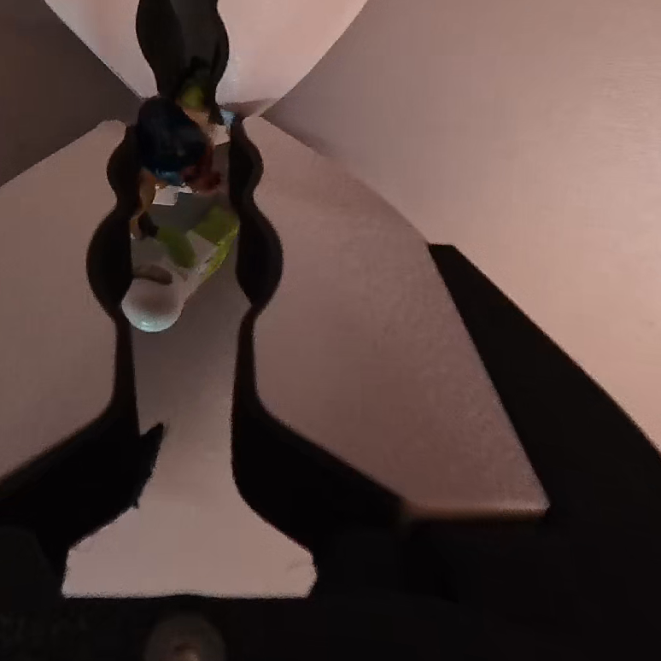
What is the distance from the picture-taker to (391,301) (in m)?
0.09

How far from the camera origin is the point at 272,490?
0.08 meters

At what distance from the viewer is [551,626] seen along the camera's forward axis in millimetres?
66

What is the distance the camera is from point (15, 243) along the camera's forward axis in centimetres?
8.8

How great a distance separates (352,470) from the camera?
7.2 cm
